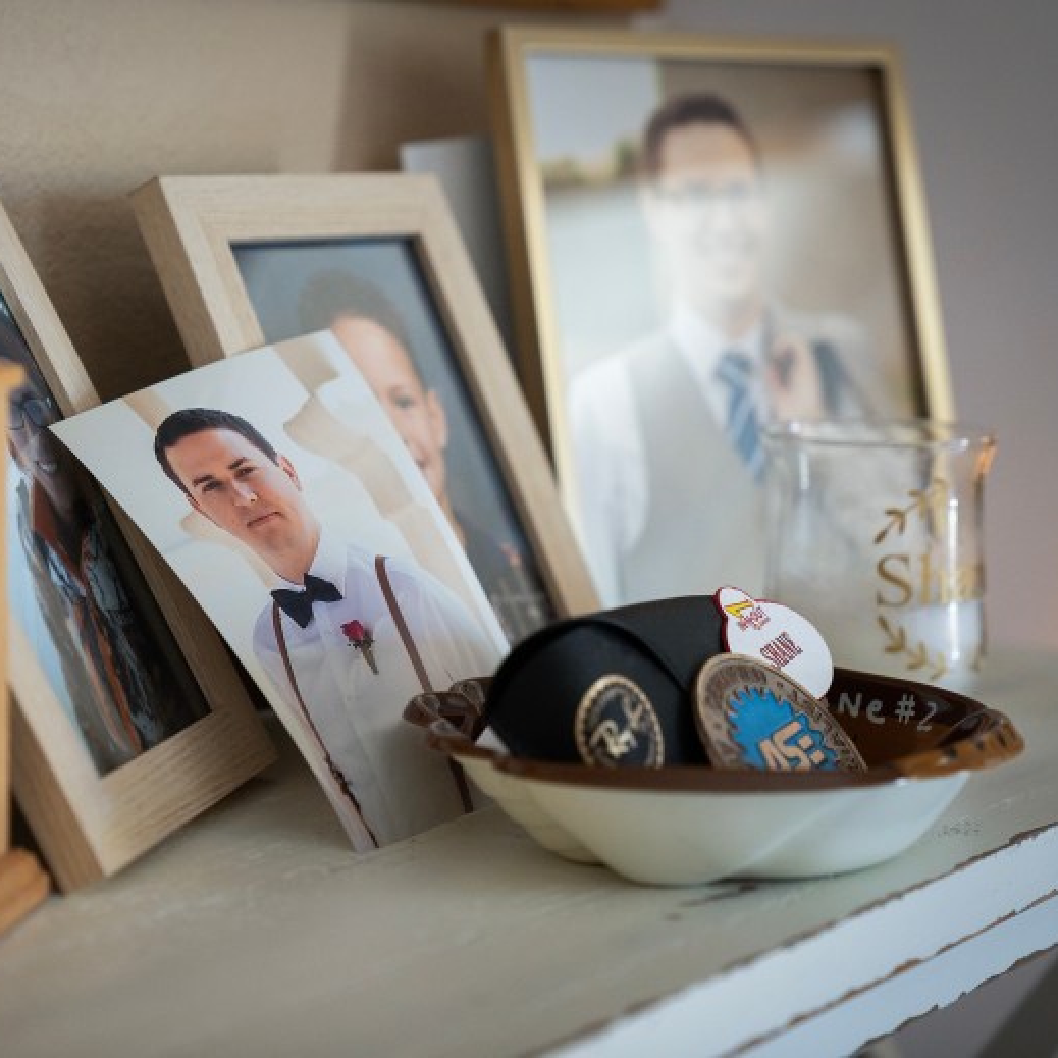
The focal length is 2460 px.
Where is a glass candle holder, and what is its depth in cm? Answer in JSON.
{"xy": [883, 541], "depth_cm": 79.1}
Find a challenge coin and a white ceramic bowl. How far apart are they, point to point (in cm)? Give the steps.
Challenge coin: pixel (767, 720), depth ~ 65.8 cm
White ceramic bowl: pixel (736, 798), depth ~ 61.4 cm
Difference in the image plane ~ 2.2 cm
Depth difference = 65.8 - 61.4 = 4.4 cm
Straight-line distance = sqrt(difference in the image plane**2 + depth difference**2) = sqrt(2.2**2 + 4.4**2) = 4.9 cm
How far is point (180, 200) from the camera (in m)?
0.754
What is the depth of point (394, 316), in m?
0.822
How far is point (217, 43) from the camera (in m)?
0.842
